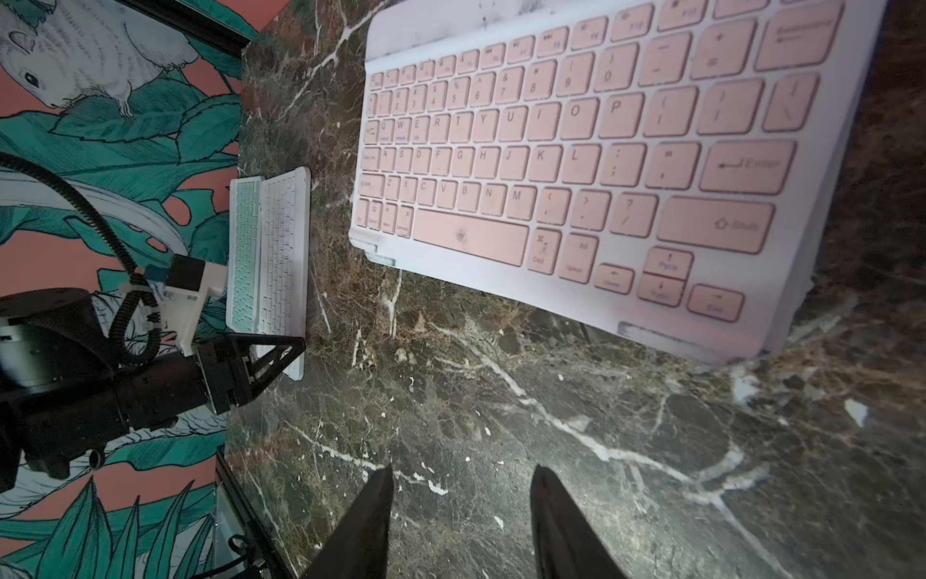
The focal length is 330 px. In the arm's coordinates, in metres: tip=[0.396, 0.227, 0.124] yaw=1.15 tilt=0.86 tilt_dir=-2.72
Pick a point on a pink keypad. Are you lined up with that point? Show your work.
Pink keypad: at (577, 150)
Spot straight below the gripper: (590, 409)
Error right in the image ≈ 0.017 m, after correcting for the viewing angle (in raw pixels, the point is left of the landing spot)
Error up in the image ≈ 0.108 m
Image right, in the arm's axes = (cos(yaw), sin(yaw)) = (cos(1.15), sin(1.15)) = (0.408, 0.913)
Image up, in the arm's axes = (-sin(yaw), cos(yaw)) = (-0.913, 0.408)
Move = error right × image right + error up × image up = 0.017 × (0.408, 0.913) + 0.108 × (-0.913, 0.408) = (-0.092, 0.060) m
New position = tip + move = (0.396, 0.227) + (-0.092, 0.060) = (0.304, 0.287) m
Length of the move = √((-0.092)² + 0.060²) = 0.110 m
Lined up (within 0.02 m)? 0.110 ≥ 0.02, so no
